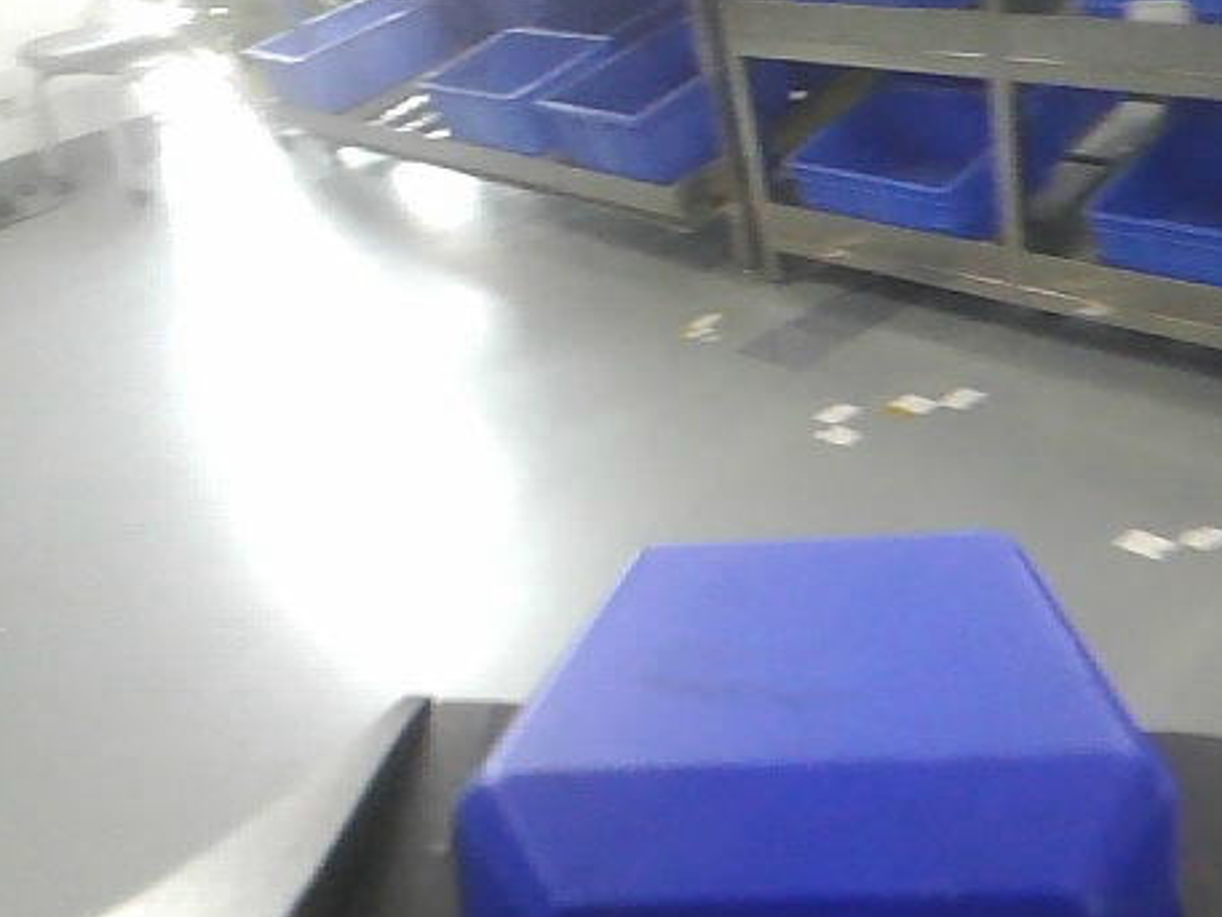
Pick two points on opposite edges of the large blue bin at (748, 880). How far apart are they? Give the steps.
Physical size ≈ 4.3 cm
Opposite edges: (463, 880), (1172, 880)
Size in pixels = 1172 - 463 = 709 px
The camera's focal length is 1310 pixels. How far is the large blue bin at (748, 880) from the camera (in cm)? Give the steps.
Distance = focal length · physical size / size in pixels = 1310 · 4.3 / 709 = 7.9 cm
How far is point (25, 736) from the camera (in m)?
1.862
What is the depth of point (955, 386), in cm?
225.1
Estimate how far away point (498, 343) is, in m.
2.753
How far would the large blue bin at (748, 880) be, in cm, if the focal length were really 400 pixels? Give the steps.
Distance = focal length · physical size / size in pixels = 400 · 4.3 / 709 = 2.4 cm
